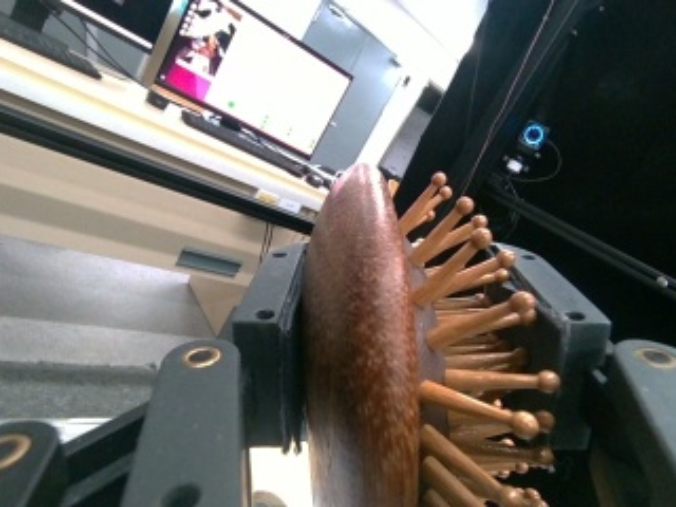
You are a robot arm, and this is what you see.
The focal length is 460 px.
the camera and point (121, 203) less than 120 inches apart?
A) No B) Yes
B)
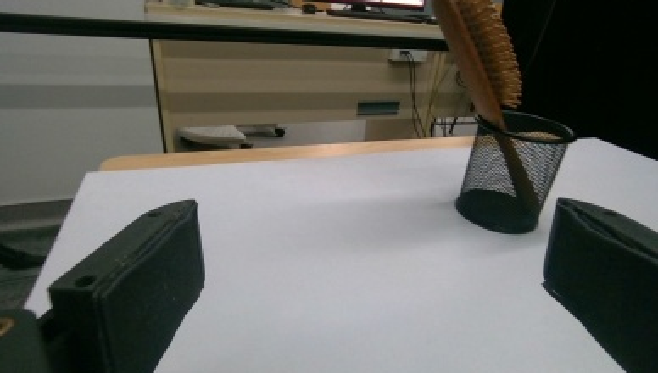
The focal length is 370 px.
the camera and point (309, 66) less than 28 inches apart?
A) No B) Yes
A)
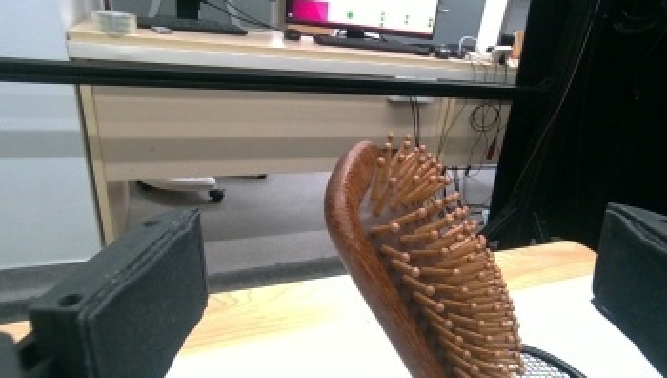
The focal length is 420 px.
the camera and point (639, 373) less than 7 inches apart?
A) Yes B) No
B)
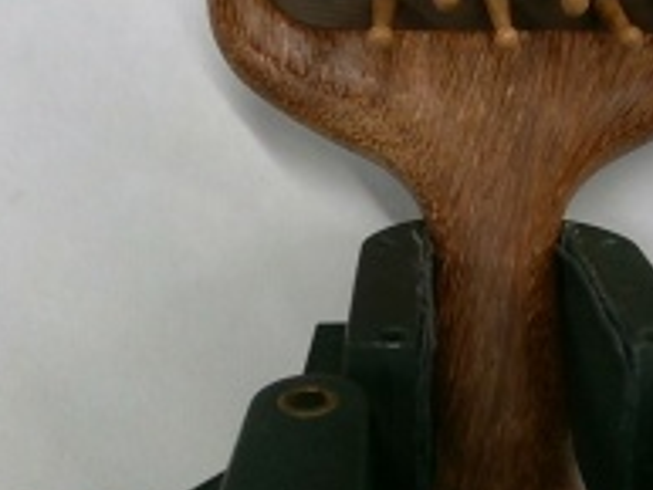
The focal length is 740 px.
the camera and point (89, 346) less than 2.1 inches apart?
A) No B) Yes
A)
